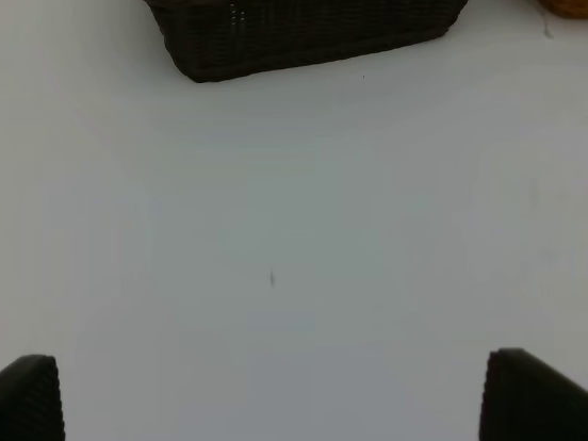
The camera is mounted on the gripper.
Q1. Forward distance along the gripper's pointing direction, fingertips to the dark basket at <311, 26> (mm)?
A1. 399

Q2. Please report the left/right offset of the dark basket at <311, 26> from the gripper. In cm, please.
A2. 4.3 to the right

